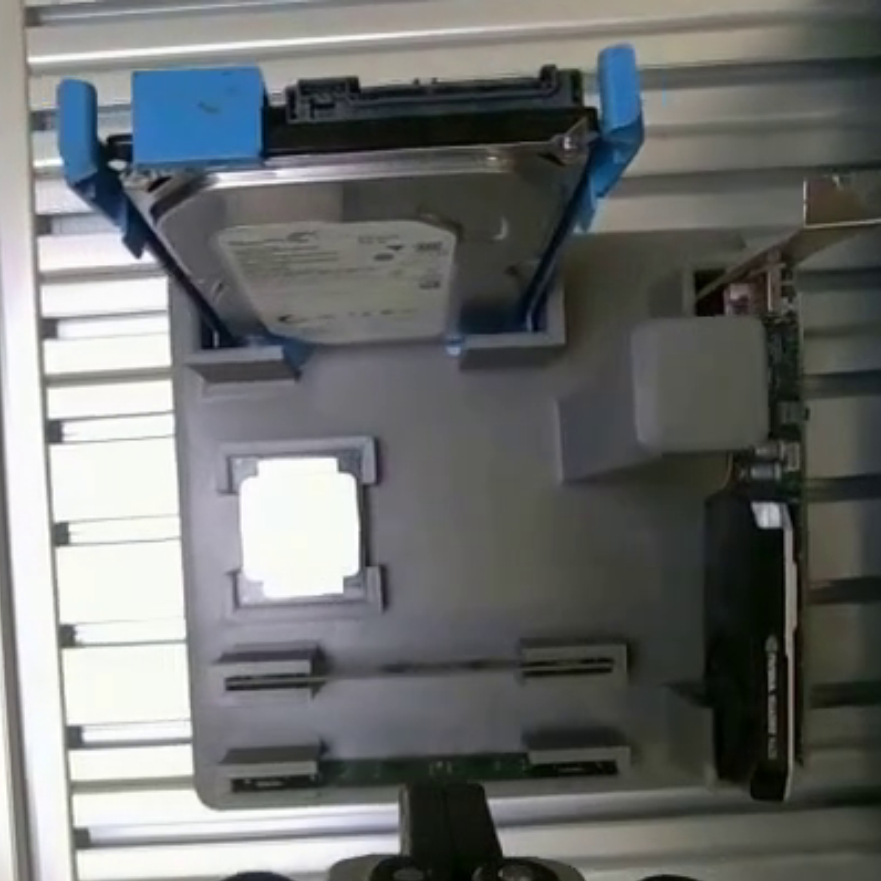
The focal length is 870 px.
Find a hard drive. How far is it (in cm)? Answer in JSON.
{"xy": [337, 211], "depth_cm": 19.7}
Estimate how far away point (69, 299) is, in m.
0.337
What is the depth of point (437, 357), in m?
0.323
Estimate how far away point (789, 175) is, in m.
0.328
